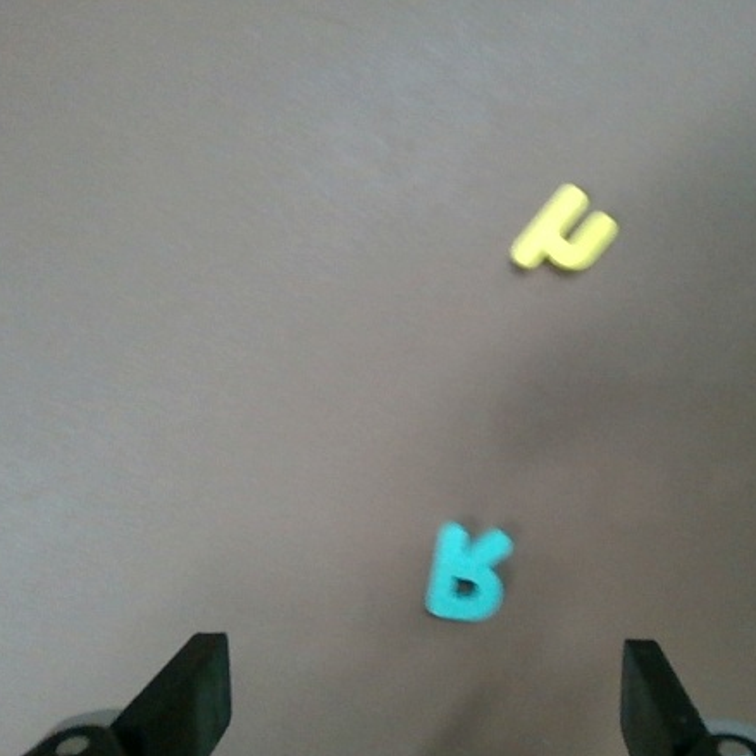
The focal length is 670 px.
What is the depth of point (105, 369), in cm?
22.7
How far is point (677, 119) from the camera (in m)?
0.244
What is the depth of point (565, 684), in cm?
25.7
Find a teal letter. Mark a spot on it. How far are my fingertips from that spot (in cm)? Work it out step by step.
Where the fingertips would meet: pixel (426, 671), depth: about 16.4 cm
Teal letter: pixel (465, 572), depth: about 24.0 cm
Ahead = object depth - fingertip depth = 24.0 - 16.4 = 7.6 cm
Right of the fingertips: about 0.9 cm
Down from the fingertips: about -0.7 cm
Straight-line distance = sqrt(ahead^2 + right^2 + down^2) = sqrt(7.6^2 + 0.9^2 + (-0.7)^2) = 7.7 cm
